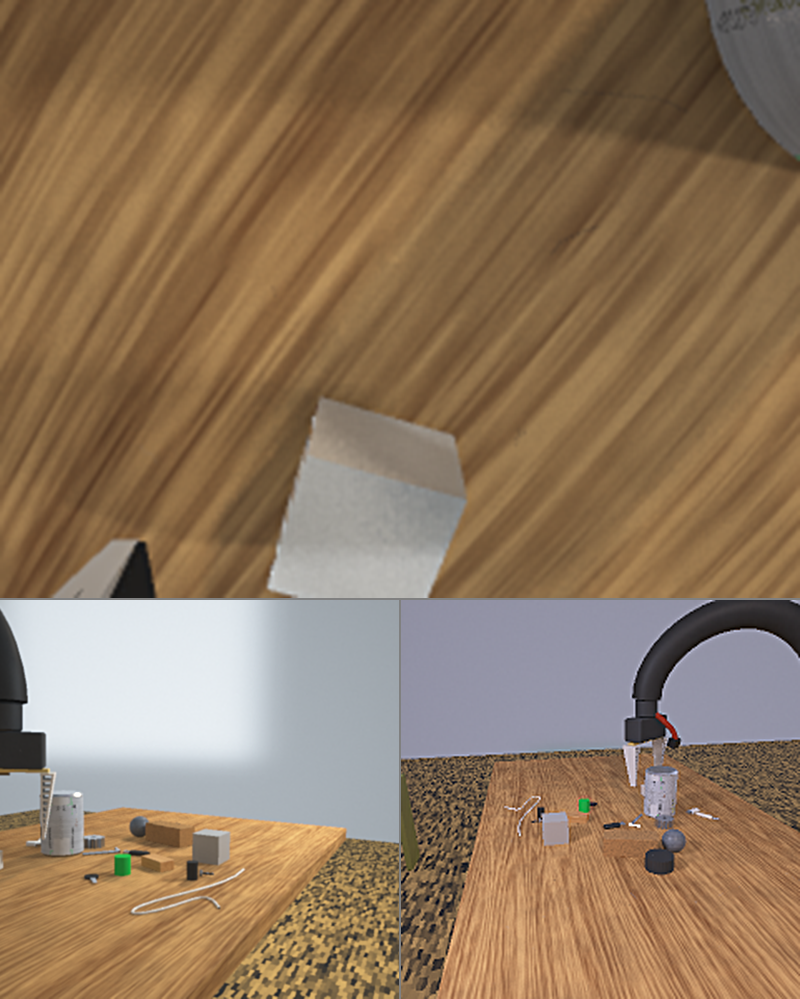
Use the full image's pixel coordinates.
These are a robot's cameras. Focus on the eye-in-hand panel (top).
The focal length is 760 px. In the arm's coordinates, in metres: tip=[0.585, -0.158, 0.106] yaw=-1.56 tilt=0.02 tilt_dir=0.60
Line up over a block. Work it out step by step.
Block: pixel (370, 513)
Spot straight below the gripper: (479, 449)
Error right in the image ≈ -0.022 m
Error up in the image ≈ 0.001 m
Image right, in the arm's axes = (cos(yaw), sin(yaw)) = (cos(-1.56), sin(-1.56)) = (0.011, -1.000)
Image up, in the arm's axes = (-sin(yaw), cos(yaw)) = (1.000, 0.011)
Move = error right × image right + error up × image up = -0.022 × (0.011, -1.000) + 0.001 × (1.000, 0.011) = (0.001, 0.022) m
New position = tip + move = (0.585, -0.158) + (0.001, 0.022) = (0.586, -0.136) m
Distance to move = √(0.001² + 0.022²) = 0.022 m
Lined up before moving (within 0.02 m)? 0.022 ≥ 0.02, so no
